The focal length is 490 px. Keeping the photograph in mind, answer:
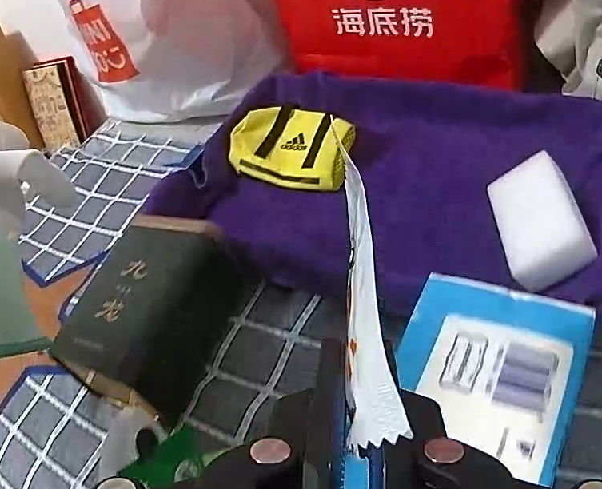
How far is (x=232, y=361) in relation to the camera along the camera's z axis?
0.311 metres

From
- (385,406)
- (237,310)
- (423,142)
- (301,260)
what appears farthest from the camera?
(423,142)

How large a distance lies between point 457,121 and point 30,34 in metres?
0.861

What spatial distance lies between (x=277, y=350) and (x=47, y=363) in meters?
0.191

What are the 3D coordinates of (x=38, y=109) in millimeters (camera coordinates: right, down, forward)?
(-552, -272, 894)

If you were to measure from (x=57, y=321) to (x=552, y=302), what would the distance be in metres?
0.361

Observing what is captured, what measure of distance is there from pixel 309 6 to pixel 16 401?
1.390 ft

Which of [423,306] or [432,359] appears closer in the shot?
[432,359]

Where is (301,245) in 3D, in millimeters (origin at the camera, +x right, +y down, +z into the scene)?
(0, 1, 355)

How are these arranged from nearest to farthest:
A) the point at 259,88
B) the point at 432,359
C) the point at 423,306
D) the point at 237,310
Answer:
the point at 432,359, the point at 423,306, the point at 237,310, the point at 259,88

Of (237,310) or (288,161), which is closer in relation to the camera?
(237,310)

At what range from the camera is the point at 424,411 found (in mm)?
91

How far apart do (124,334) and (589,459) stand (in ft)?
0.859

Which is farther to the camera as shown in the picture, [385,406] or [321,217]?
[321,217]

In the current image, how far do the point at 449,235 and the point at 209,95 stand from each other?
0.291 m

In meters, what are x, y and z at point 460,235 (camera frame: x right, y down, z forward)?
(0.108, -0.006, 0.323)

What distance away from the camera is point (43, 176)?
0.199m

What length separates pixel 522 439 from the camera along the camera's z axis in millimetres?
175

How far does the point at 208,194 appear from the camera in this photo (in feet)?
1.340

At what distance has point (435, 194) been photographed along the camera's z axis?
1.173 ft

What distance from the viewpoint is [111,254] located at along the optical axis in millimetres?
318

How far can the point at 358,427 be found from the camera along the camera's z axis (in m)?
0.089

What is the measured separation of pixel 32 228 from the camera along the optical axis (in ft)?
1.566
